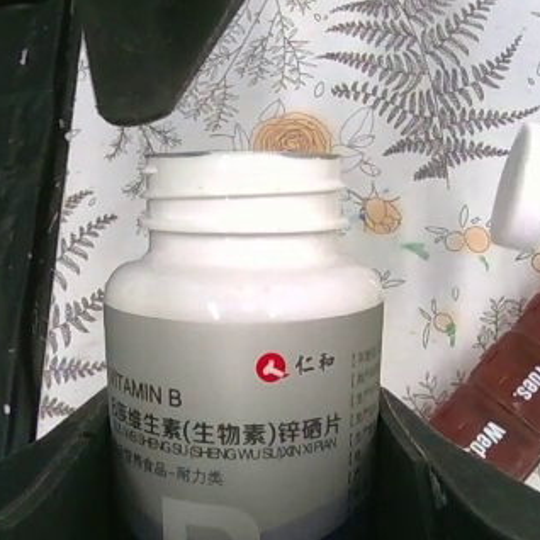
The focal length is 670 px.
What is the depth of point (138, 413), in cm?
10.8
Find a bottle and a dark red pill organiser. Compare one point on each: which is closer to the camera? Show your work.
Bottle: pixel (243, 326), depth ≈ 9.9 cm
Dark red pill organiser: pixel (530, 386), depth ≈ 25.2 cm
Compare the depths: 9.9 < 25.2
Closer to the camera: bottle
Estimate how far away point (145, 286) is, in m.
0.10
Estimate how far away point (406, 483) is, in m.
0.10
